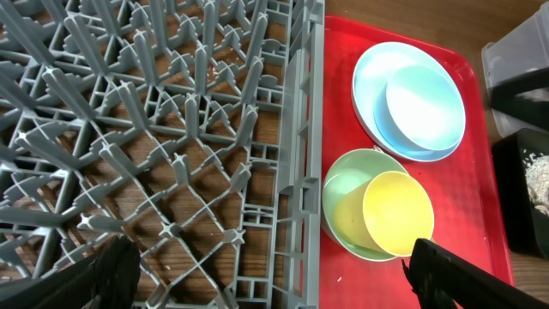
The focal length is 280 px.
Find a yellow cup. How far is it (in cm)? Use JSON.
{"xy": [383, 215], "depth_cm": 30.7}
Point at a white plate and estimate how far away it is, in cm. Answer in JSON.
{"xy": [389, 56], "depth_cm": 41.4}
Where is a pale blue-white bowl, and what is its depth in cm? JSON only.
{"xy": [418, 111], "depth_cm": 40.5}
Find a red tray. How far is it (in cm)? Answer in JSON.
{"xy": [456, 178], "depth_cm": 39.4}
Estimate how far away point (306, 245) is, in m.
0.214
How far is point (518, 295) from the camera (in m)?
0.059
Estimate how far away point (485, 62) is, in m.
0.480
